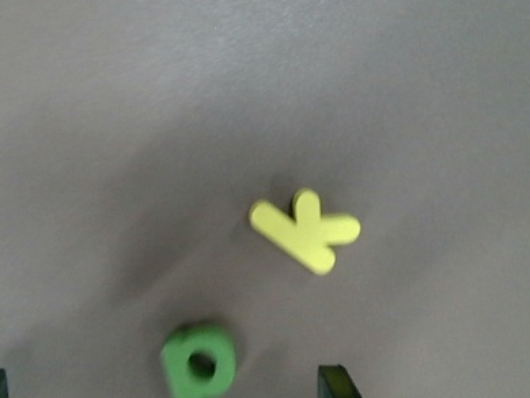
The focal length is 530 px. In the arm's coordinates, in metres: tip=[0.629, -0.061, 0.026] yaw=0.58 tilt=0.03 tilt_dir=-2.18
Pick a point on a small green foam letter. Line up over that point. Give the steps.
Small green foam letter: at (197, 355)
Where the gripper would land: (168, 347)
Gap right in the image ≈ 0.011 m
Gap up in the image ≈ -0.006 m
Image right, in the arm's axes = (cos(yaw), sin(yaw)) = (cos(0.58), sin(0.58)) = (0.836, 0.548)
Image up, in the arm's axes = (-sin(yaw), cos(yaw)) = (-0.548, 0.836)
Move = gap right × image right + gap up × image up = 0.011 × (0.836, 0.548) + (-0.006) × (-0.548, 0.836) = (0.012, 0.001) m
Target = tip + move = (0.629, -0.061) + (0.012, 0.001) = (0.641, -0.060) m
Length of the move = √(0.012² + 0.001²) = 0.012 m
Lined up to begin with (within 0.02 m)? 0.012 < 0.02, so yes
